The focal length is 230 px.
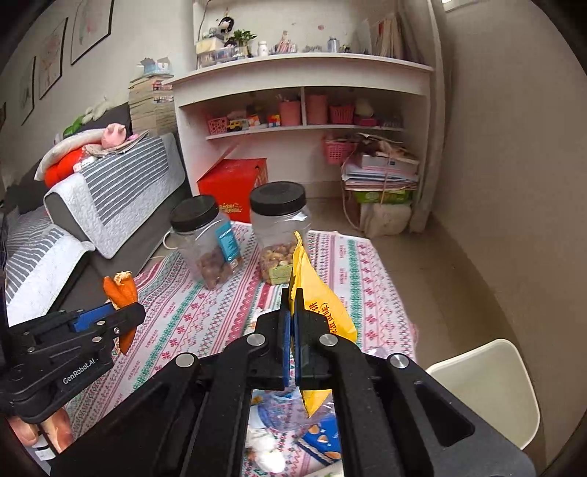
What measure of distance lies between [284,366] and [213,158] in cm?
115.5

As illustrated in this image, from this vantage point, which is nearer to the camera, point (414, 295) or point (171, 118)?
point (414, 295)

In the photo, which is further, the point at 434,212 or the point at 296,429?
the point at 434,212

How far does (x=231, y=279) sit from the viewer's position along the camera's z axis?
43.7 centimetres

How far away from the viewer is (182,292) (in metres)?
0.414

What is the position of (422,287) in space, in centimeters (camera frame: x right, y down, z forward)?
(45.5, 16.9, 69.4)

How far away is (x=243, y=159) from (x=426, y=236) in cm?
99.9

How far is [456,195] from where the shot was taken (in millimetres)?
733

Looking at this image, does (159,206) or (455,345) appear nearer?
(455,345)

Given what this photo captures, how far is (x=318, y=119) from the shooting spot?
949 mm

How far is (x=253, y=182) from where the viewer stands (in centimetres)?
92.1

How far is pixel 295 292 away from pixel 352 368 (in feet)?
0.187

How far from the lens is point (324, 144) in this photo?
3.462 ft

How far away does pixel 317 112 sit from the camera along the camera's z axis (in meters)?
0.927

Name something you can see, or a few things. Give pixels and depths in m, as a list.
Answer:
- yellow wrapper (316, 293): 0.133 m

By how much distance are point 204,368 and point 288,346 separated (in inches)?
1.27

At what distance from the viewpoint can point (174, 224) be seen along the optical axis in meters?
0.341

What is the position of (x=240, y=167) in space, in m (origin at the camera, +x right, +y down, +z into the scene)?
(-0.256, -0.346, 1.024)
